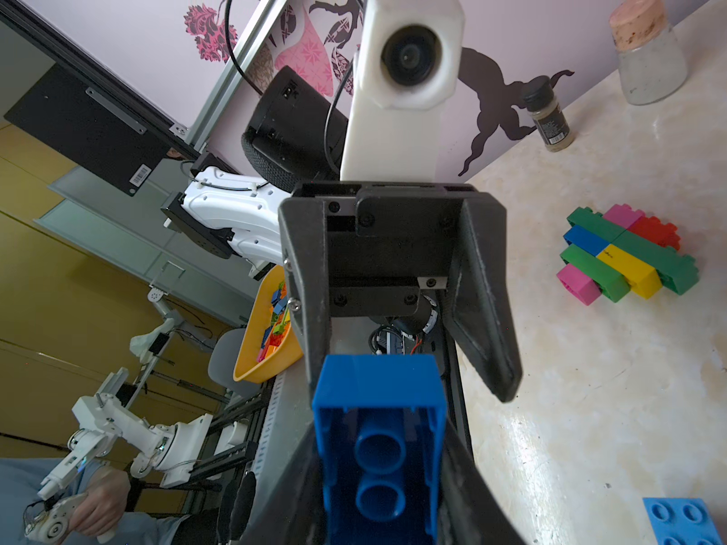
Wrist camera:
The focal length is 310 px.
Query: Under 8 in from the camera, the part-built heart at x=626, y=255? Answer yes or no.
Result: no
Query: Pick the farther one: the spot at x=615, y=473 or the spot at x=388, y=254. Answer in a sentence.
Result: It's the spot at x=615, y=473.
Query: Quick one: depth of the spot at x=377, y=231 in inches? Tell me briefly.
Result: Roughly 6.0 in from the viewpoint.
Query: Depth of the spot at x=723, y=121 from the viewer in inches? Tell me briefly.
Result: About 12.3 in.
